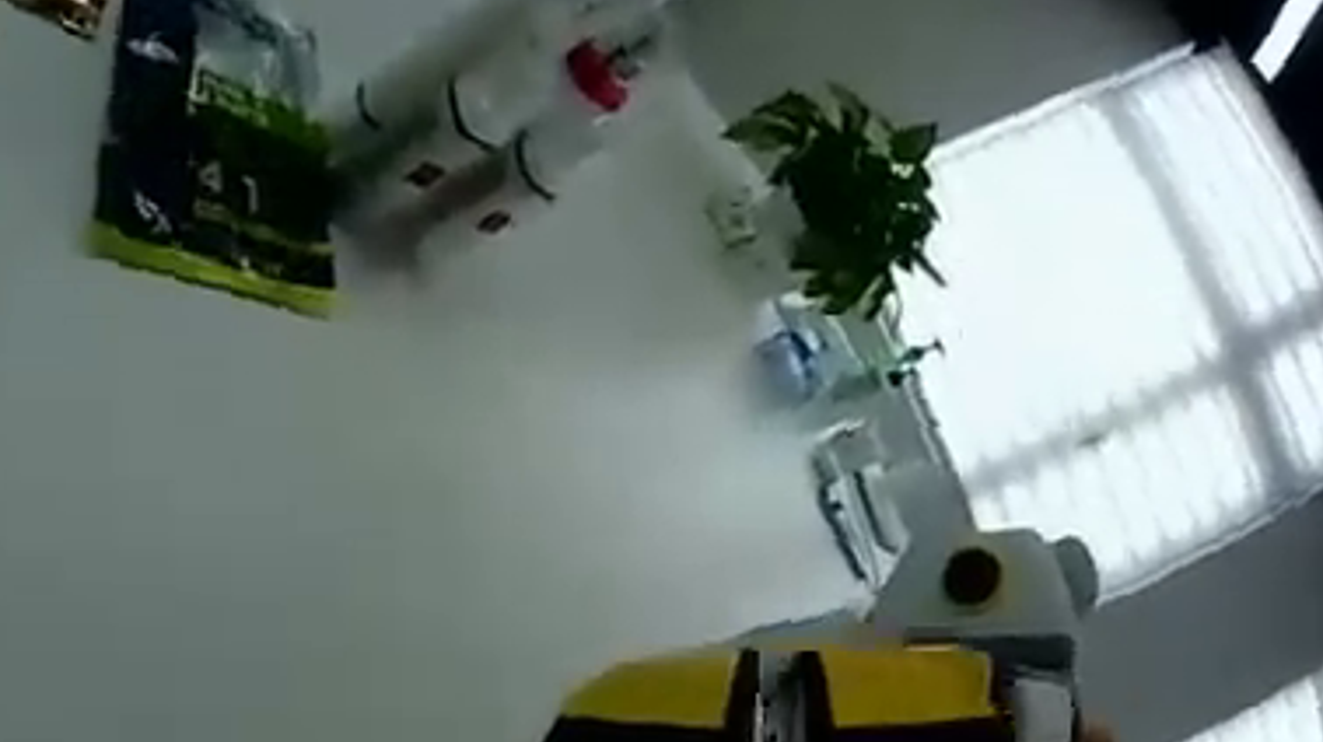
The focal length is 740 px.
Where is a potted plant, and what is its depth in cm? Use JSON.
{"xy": [841, 190], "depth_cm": 111.9}
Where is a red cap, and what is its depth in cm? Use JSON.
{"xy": [603, 75], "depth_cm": 32.1}
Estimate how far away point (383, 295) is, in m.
0.305
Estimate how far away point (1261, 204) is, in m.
2.309
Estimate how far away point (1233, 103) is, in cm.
239.3
